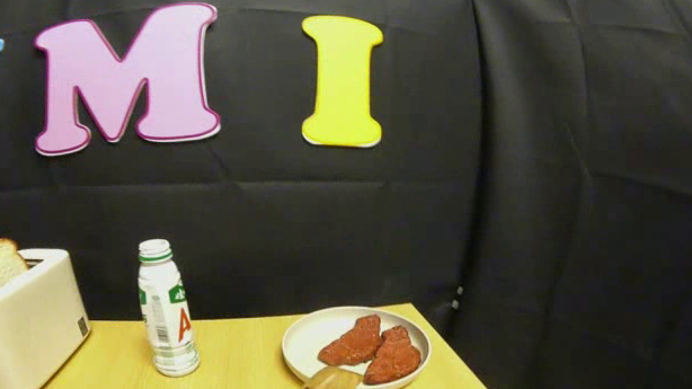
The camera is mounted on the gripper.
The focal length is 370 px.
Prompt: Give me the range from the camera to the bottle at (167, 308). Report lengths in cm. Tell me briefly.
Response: 36.7 centimeters or so.

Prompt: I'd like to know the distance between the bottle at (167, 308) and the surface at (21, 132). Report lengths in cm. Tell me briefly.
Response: About 50.3 centimeters, straight-line.

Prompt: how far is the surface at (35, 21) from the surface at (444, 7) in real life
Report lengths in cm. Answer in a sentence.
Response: The distance is about 91.3 centimeters.

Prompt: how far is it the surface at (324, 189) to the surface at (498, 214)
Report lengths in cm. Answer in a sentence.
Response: It's about 41.4 centimeters.

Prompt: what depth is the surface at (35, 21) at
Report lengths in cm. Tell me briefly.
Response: Looks like 44.1 centimeters.

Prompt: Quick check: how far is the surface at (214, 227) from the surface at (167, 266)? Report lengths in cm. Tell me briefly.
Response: Estimated: 25.3 centimeters.

